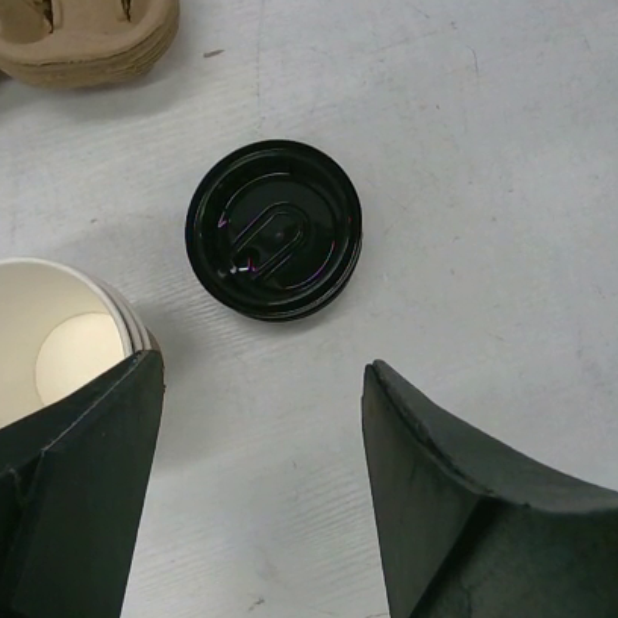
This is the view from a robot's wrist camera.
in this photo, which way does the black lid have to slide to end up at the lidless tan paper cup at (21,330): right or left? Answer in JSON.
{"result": "left"}
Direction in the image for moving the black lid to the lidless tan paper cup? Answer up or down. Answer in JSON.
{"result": "down"}
